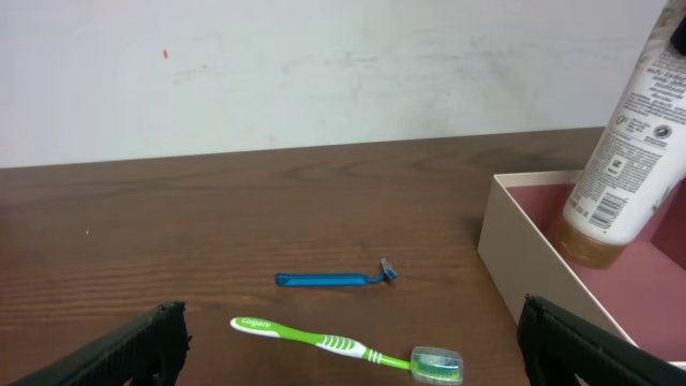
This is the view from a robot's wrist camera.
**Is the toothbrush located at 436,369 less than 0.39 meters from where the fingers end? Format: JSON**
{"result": true}

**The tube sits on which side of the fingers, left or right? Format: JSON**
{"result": "right"}

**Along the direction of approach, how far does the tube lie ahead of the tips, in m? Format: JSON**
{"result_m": 0.143}

